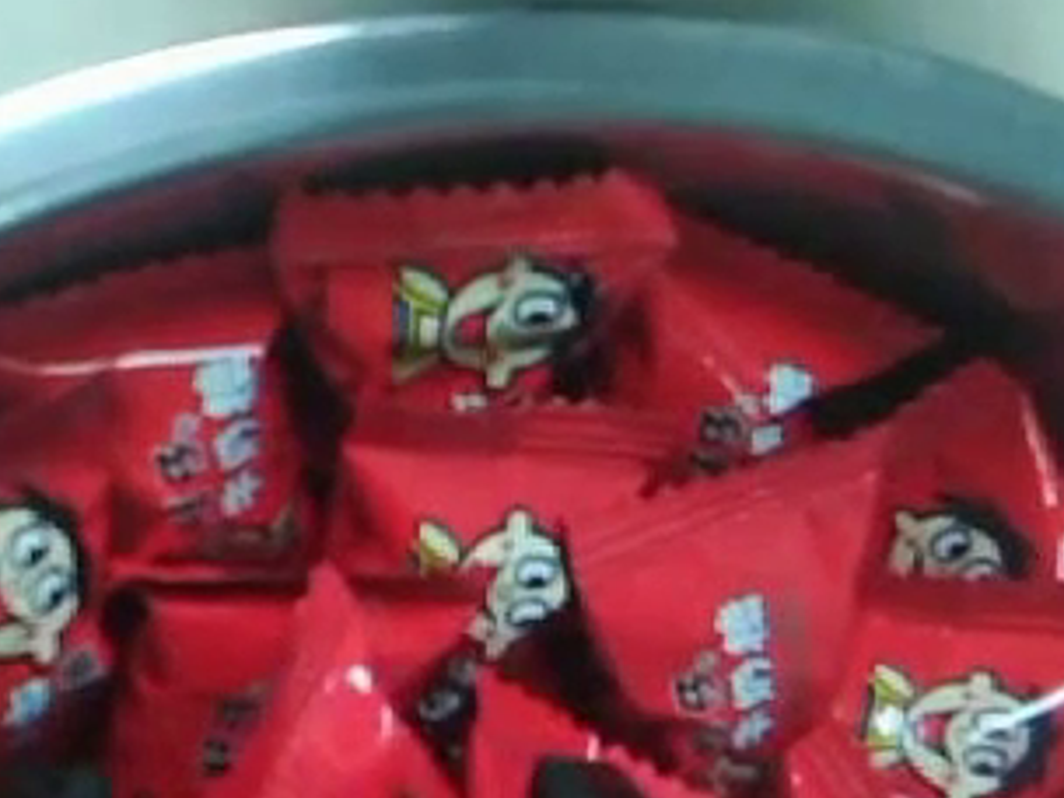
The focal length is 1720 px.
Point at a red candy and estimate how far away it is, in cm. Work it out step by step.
Position in the image: (432, 295)
Edges: (291, 305), (641, 282)
Apparent size = √((641 - 291)² + (305 - 282)²) = 351 px
Physical size ≈ 2.6 cm
Depth = focal length · physical size / apparent size = 1720 · 2.6 / 351 = 12.7 cm
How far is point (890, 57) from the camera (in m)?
0.125
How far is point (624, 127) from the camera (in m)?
0.120
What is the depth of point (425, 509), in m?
0.134
